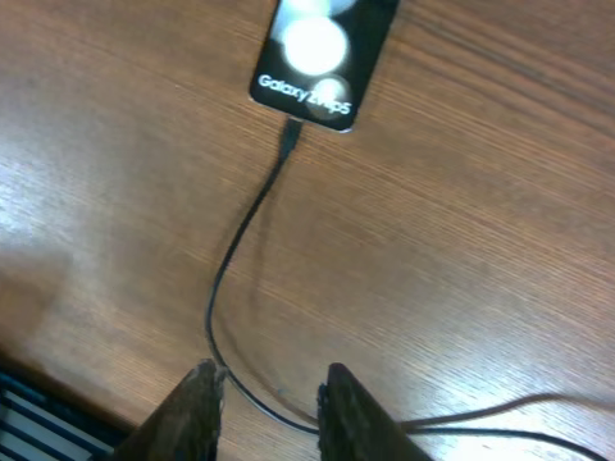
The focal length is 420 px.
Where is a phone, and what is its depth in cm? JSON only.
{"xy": [324, 39], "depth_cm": 25.4}
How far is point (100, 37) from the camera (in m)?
0.285
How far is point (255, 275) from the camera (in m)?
0.287
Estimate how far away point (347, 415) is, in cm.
7.0
